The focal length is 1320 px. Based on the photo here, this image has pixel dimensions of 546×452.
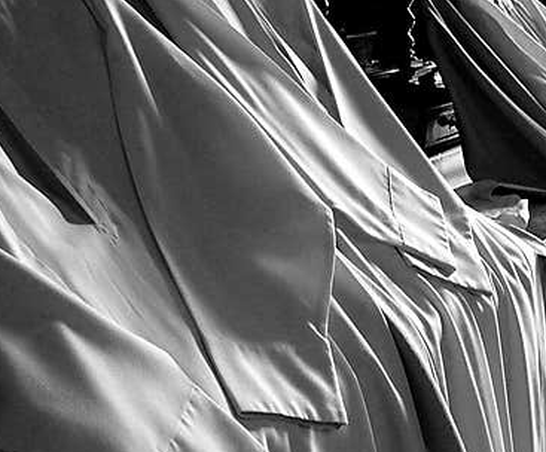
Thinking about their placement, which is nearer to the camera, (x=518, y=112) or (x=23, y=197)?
(x=23, y=197)

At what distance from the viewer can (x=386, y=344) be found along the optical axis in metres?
1.63

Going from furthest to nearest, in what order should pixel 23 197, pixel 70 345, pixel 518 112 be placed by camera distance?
1. pixel 518 112
2. pixel 23 197
3. pixel 70 345

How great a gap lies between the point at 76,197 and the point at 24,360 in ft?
1.35

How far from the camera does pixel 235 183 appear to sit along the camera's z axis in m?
1.62

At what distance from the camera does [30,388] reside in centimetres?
114

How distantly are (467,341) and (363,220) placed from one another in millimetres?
234

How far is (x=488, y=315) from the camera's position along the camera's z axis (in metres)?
1.92

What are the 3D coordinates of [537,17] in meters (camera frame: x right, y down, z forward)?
(0.64, -0.50, 3.22)

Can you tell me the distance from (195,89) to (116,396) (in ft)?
1.92

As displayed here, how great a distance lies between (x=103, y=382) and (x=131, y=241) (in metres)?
0.37

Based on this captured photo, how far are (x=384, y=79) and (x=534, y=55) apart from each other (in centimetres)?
45

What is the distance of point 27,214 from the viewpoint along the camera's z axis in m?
1.40

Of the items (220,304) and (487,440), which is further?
(487,440)

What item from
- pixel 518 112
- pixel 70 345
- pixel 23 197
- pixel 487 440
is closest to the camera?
pixel 70 345

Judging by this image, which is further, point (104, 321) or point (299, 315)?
point (299, 315)

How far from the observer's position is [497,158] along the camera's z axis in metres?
2.84

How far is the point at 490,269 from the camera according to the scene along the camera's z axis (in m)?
2.01

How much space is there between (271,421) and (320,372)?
0.10 metres

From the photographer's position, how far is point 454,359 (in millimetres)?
1793

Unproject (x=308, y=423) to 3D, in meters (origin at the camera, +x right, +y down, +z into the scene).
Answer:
(0.04, 0.21, 1.42)

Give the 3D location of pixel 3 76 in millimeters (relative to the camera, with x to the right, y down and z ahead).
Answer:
(-326, -180, 1614)

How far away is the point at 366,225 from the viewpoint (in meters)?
1.92
